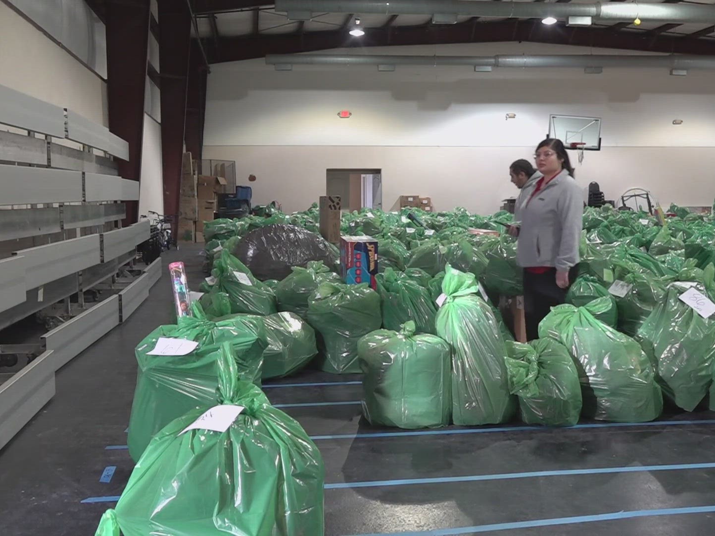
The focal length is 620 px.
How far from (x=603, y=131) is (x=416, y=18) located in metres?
5.79

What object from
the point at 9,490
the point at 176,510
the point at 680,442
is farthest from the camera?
the point at 680,442

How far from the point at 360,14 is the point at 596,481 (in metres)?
12.3

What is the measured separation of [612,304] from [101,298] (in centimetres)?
390

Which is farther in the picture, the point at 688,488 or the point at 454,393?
the point at 454,393

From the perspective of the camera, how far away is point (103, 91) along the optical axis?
24.1ft

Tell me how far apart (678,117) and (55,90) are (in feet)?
51.8

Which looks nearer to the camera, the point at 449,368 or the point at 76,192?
the point at 449,368

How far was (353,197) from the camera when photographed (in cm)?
1664

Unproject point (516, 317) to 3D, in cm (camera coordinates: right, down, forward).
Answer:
(98, 31, 386)

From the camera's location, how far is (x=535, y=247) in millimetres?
3157

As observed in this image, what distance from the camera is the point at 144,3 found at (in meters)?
6.61

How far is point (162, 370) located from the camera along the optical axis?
2138mm

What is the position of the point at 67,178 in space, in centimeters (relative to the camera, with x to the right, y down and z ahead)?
(-178, -55, 382)

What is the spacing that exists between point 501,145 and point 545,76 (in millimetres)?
2100

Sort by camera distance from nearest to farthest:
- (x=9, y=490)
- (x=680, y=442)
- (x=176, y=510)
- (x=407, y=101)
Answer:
(x=176, y=510) → (x=9, y=490) → (x=680, y=442) → (x=407, y=101)

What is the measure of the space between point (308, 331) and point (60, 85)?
12.8ft

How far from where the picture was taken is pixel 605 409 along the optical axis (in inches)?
105

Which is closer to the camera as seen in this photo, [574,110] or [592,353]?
[592,353]

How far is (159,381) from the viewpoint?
6.98 ft

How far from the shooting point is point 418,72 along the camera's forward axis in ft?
51.0

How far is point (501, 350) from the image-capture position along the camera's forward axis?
2.63 metres

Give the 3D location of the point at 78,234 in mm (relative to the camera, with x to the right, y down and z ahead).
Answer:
(-2294, -280, 5135)
